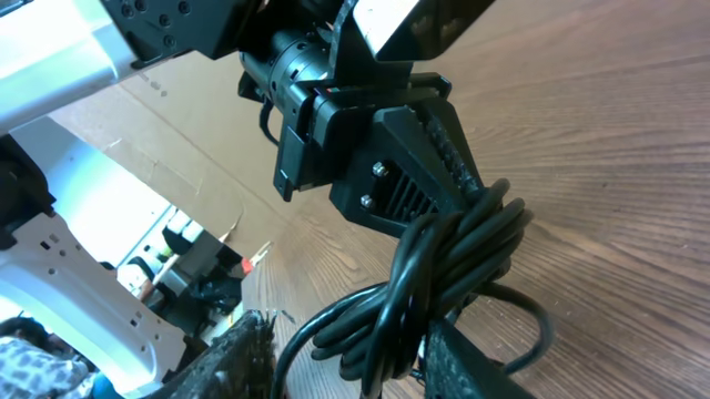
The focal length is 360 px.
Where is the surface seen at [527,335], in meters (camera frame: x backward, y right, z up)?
(-0.283, 0.139, -0.109)

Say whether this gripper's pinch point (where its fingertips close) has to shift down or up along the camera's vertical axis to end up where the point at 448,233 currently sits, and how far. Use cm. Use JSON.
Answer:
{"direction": "up", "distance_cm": 2.2}

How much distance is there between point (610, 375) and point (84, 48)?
383mm

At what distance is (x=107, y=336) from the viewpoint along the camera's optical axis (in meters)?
0.34

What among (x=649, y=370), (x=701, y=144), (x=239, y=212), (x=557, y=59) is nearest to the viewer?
(x=649, y=370)

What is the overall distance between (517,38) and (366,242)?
47.8 centimetres

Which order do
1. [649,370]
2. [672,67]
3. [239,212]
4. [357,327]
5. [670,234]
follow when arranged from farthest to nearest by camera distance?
[239,212], [672,67], [670,234], [649,370], [357,327]

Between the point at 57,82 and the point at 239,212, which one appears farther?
the point at 239,212

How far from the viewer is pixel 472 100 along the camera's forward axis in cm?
63.6

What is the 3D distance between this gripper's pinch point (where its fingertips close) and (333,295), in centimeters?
46.3

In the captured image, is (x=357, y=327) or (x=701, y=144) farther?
(x=701, y=144)

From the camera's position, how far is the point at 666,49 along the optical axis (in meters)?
0.38

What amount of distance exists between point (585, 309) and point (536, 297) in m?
0.04

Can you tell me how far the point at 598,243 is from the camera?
291 millimetres

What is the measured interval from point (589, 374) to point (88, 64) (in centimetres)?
37.6

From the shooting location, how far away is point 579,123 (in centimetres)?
39.8

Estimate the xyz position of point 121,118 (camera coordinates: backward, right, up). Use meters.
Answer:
(-0.851, -0.549, 0.190)

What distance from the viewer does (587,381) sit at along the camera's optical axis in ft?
0.77

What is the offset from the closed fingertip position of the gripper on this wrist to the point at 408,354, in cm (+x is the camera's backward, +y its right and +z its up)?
(-2.0, 1.8, -1.5)

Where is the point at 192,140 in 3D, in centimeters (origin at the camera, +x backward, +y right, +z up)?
(-90.2, -40.0, 14.4)

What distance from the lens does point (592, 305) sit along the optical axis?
262 millimetres

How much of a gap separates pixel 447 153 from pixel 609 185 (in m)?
0.24

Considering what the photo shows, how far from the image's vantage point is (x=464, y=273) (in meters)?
0.13

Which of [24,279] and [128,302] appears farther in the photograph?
[128,302]

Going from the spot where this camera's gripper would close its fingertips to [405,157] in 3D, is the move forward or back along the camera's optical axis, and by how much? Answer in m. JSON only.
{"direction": "forward", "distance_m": 0.060}

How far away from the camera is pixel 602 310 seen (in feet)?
0.84

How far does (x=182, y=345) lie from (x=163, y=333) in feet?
0.09
